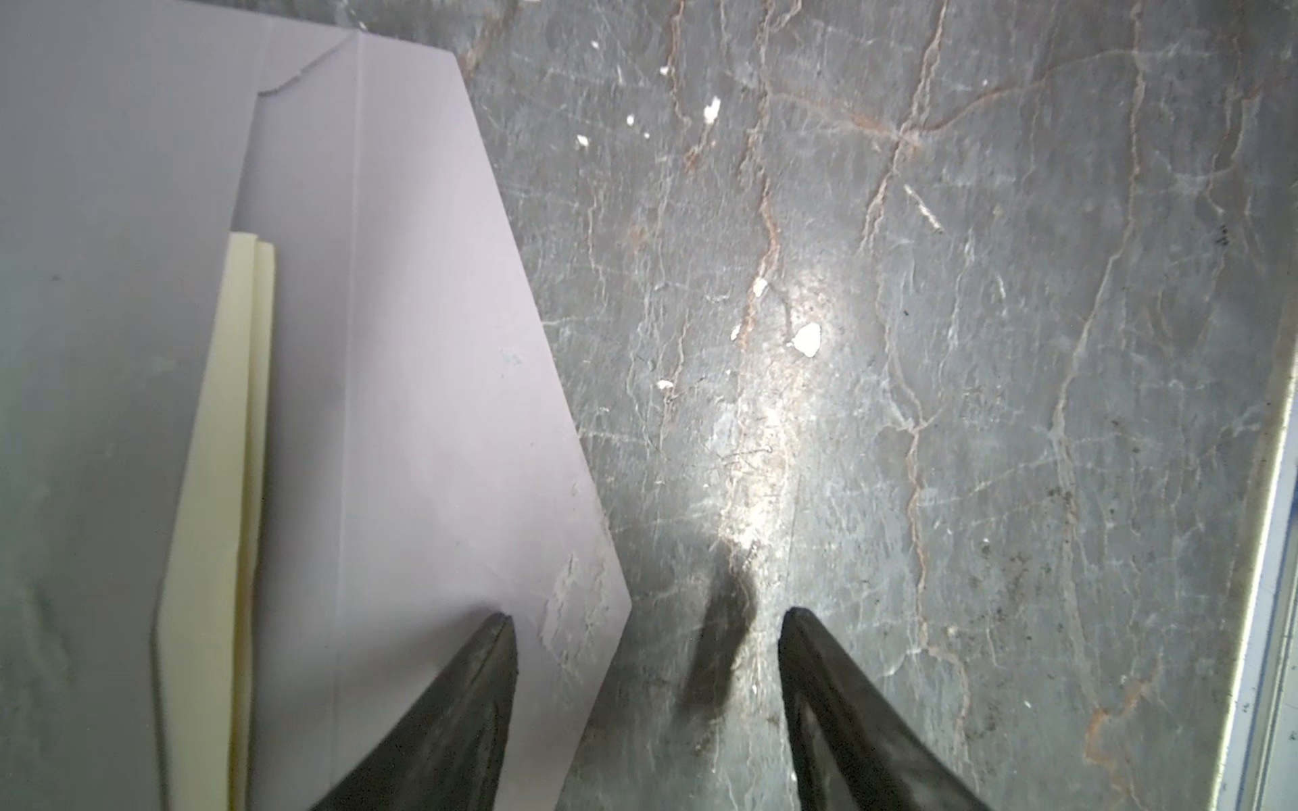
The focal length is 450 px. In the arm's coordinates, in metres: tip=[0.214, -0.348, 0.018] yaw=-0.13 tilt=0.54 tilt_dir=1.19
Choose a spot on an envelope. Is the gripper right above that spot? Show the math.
Envelope: at (186, 122)
Where the gripper would land: (638, 627)
Offset right in the image ≈ -0.088 m
Offset up in the image ≈ 0.098 m
Image right, in the arm's axes = (cos(yaw), sin(yaw)) = (cos(-0.13), sin(-0.13)) = (0.992, -0.130)
Image up, in the arm's axes = (-sin(yaw), cos(yaw)) = (0.130, 0.992)
Move = offset right × image right + offset up × image up = -0.088 × (0.992, -0.130) + 0.098 × (0.130, 0.992) = (-0.075, 0.109) m
Goal = tip + move = (0.214, -0.348) + (-0.075, 0.109) = (0.139, -0.239) m
Distance to move = √((-0.075)² + 0.109²) = 0.132 m
Lined up (within 0.02 m)? 0.132 ≥ 0.02, so no
